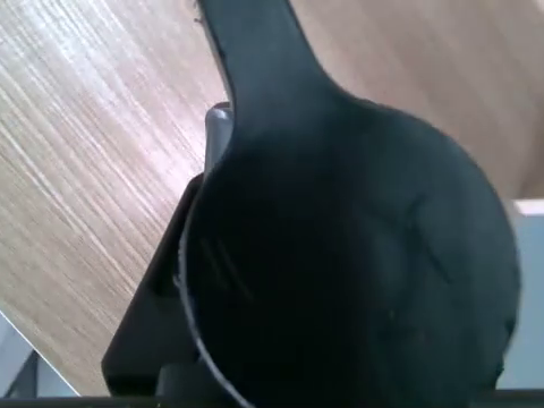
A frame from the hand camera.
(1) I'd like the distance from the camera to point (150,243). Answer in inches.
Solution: Approx. 9.0in
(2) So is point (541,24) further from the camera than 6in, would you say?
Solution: Yes
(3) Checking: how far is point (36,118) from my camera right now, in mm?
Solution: Approx. 209mm
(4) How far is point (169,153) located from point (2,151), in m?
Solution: Approx. 0.097m
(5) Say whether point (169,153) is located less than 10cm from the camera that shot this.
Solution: No
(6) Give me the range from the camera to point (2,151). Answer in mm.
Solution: Approx. 202mm
